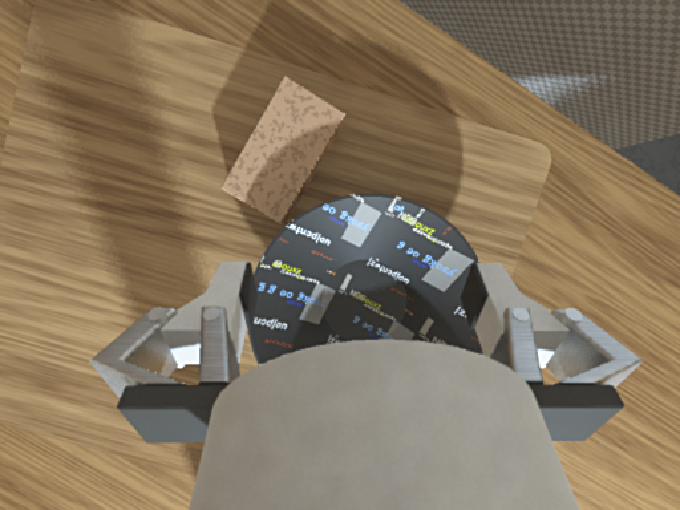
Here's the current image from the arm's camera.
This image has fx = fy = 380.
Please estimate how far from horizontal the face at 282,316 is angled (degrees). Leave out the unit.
44

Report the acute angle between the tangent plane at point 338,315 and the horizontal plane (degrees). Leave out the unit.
0

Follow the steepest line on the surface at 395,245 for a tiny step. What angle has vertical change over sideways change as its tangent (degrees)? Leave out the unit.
44

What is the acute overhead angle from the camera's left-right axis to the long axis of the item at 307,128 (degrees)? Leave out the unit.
59

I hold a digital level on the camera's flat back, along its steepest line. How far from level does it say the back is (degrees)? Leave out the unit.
6

